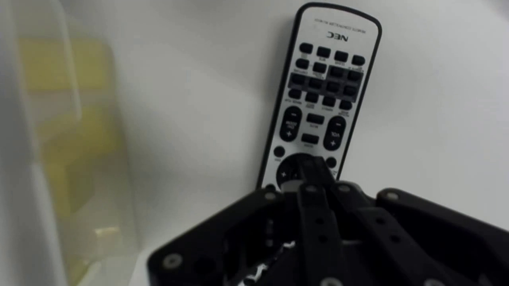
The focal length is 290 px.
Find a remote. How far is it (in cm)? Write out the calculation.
Position in the image: (336, 33)
Endpoints: (278, 92), (358, 110)
Apparent span = √((358 - 278)² + (110 - 92)²) = 82 px
True span ≈ 5.0 cm
Depth = focal length · true span / apparent span = 290 · 5.0 / 82 = 17.7 cm
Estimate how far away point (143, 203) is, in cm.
20.8
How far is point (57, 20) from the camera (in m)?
0.177
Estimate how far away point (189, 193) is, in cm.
20.7
